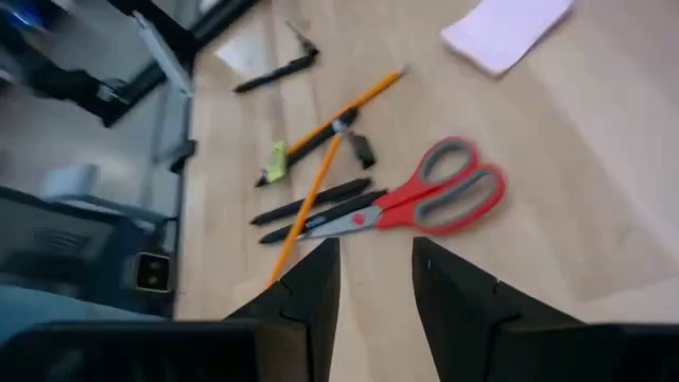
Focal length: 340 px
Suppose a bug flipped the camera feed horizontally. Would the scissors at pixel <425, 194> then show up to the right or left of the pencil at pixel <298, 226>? Left
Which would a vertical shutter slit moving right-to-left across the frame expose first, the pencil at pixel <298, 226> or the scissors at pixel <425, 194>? The scissors
